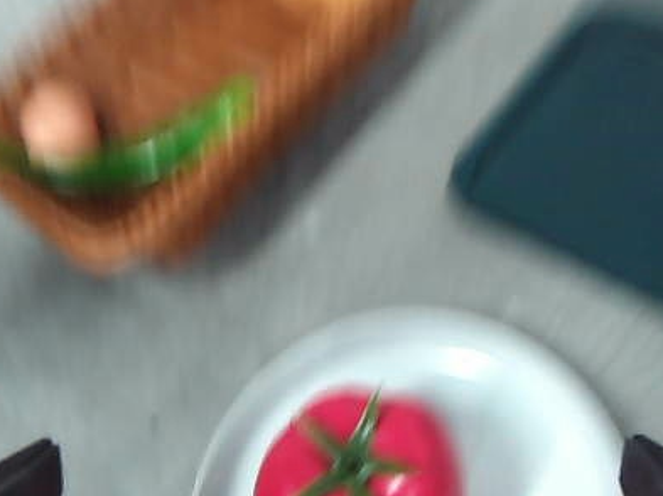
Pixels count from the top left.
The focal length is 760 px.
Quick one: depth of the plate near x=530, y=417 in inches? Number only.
12.5
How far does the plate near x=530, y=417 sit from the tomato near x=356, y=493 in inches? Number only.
3.7
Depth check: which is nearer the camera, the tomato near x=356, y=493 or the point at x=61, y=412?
tomato near x=356, y=493
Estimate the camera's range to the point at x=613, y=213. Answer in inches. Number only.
14.1
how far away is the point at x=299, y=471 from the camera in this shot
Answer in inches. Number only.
10.9
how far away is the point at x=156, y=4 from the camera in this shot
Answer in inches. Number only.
20.2
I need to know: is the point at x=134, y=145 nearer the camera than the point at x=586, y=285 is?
No
